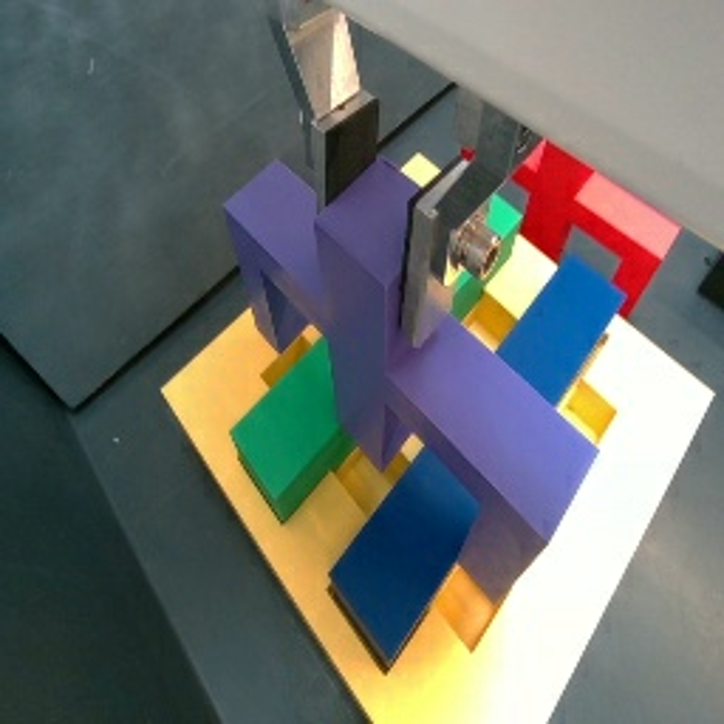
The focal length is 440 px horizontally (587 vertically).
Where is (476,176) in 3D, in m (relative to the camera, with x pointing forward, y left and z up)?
(0.111, -0.031, 0.035)

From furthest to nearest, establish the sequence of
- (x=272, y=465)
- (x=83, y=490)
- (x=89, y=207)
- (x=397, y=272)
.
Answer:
(x=89, y=207)
(x=83, y=490)
(x=272, y=465)
(x=397, y=272)

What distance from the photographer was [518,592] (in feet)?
0.69

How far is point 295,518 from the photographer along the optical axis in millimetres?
230

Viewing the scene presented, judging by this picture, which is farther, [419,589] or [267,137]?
[267,137]

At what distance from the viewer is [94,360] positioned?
31.7 cm

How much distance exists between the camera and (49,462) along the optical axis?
0.26 m

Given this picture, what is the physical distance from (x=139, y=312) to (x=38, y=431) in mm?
90

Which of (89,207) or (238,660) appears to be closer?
(238,660)

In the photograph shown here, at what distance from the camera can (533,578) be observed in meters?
0.21

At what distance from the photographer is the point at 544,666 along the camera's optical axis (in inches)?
7.82

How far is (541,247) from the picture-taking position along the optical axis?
0.34 meters

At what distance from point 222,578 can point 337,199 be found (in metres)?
0.20

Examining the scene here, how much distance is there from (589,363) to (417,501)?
5.55 inches

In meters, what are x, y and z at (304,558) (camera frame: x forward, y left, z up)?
(0.221, 0.025, -0.073)

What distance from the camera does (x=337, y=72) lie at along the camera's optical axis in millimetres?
127

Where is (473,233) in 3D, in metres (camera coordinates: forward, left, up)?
(0.110, -0.030, 0.025)

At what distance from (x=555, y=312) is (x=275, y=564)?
0.595 ft

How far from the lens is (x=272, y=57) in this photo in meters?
0.36

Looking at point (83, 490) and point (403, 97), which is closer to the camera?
point (83, 490)

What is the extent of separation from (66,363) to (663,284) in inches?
18.02

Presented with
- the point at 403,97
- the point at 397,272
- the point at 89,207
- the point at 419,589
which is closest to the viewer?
the point at 397,272

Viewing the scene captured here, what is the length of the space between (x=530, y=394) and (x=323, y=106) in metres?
0.09
